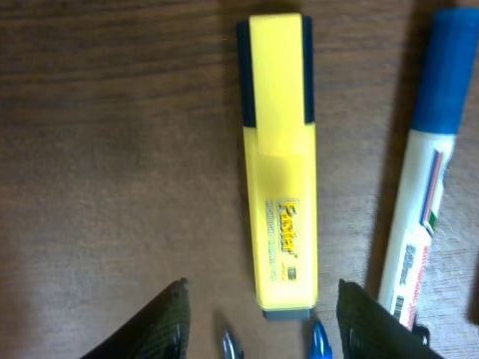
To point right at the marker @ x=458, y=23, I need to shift 6 cm right and 7 cm up.
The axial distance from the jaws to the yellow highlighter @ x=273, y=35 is 3 cm.
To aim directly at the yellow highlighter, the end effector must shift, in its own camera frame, up.
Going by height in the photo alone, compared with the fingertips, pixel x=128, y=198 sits higher.
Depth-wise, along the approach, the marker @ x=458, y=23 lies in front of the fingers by 4 cm.
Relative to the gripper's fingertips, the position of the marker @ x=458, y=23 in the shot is higher.
